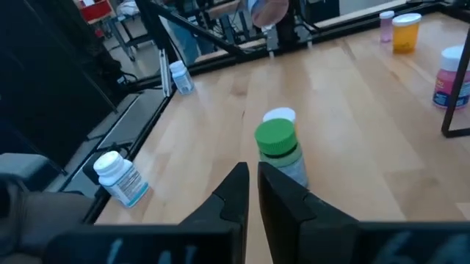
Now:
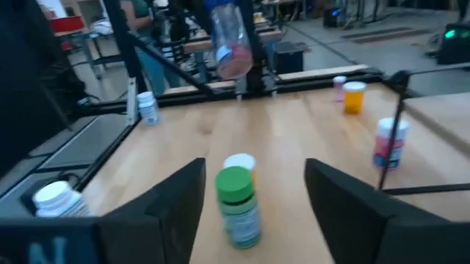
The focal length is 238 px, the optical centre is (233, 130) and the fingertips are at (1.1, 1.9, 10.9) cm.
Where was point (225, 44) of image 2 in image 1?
out of view
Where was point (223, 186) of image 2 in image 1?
[264, 139]
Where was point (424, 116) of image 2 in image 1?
out of view
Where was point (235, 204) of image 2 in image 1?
[278, 156]
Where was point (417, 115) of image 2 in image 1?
out of view
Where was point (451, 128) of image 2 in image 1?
out of view
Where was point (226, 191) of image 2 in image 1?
[267, 143]
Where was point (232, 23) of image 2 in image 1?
out of view
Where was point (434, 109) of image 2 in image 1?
out of view
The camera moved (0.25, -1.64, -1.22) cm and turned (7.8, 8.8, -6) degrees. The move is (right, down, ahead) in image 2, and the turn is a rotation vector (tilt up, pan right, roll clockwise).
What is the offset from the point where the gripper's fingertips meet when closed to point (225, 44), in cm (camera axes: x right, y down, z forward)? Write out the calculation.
Same point in image 1: out of view, so can't triangulate
Estimated depth ≈ 25.2 cm
Right of the camera = (x - centre x) · depth / focal length = (225 - 233) · 25.2 / 238 = -0.8 cm
Down from the camera = (y - centre y) · depth / focal length = (44 - 130) · 25.2 / 238 = -9.1 cm
Offset = (right, down, depth) - fingertips = (-0.8, -9.1, 25.2) - (1.1, 1.9, 10.9) = (-1.9, -11.0, 14.3) cm
Between the fingers? no
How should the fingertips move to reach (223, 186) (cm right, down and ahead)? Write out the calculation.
Same point in image 1: (264, 139)
Lens distortion: small
Without the rotation = (264, 139) rotated by (-7.8, -8.8, 6) degrees = (225, 173)
Disparity in y = 173 - 186 = -13 px
Pixels from centre = 173 - 130 = 43 px
Depth = (focal length · move down - pixels from centre · move ahead) / disparity = (238 · (-1.64) - 43 · (-1.22)) / (-13) = (-390.32 - (-52.46)) / (-13) = -337.86 / (-13) = 26.0 cm
Right of the camera = (x - centre x) · depth / focal length = (223 - 233) · 26.0 / 238 = -1.1 cm
Down from the camera = (y - centre y) · depth / focal length = (186 - 130) · 26.0 / 238 = 6.1 cm
Offset = (right, down, depth) - fingertips = (-1.1, 6.1, 26.0) - (1.1, 1.9, 10.9) = (-2.2, 4.2, 15.1) cm
Between the fingers? no
